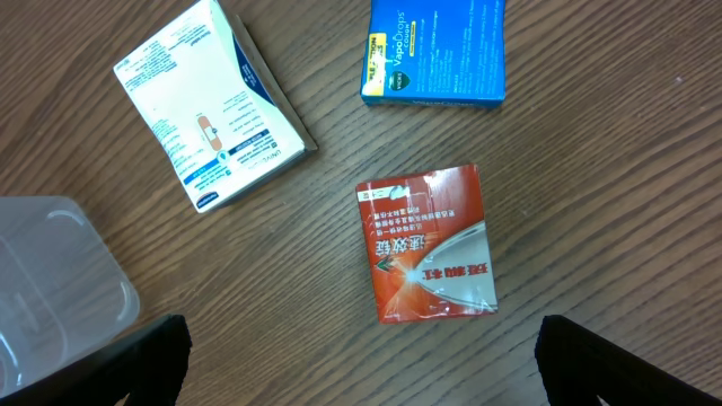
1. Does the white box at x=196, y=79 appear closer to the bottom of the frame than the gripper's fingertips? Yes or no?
No.
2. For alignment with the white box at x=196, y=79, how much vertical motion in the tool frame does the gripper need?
Offset is 47 mm up.
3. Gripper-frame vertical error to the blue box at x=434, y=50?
Go 63 mm up.
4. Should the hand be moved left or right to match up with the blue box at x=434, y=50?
right
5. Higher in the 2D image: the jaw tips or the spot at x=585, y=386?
The jaw tips are higher in the 2D image.
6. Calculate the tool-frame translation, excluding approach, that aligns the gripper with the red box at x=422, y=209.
The sideways and vertical offset from the gripper's axis to the red box at x=422, y=209 is 37 mm right and 21 mm down.
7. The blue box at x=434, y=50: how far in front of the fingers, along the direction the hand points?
The blue box at x=434, y=50 is 150 mm ahead.
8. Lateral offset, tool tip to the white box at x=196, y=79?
Roughly 98 mm left for the white box at x=196, y=79.
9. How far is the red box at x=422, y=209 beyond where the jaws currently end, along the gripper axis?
121 mm.
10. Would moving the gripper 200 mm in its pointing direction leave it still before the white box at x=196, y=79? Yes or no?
no
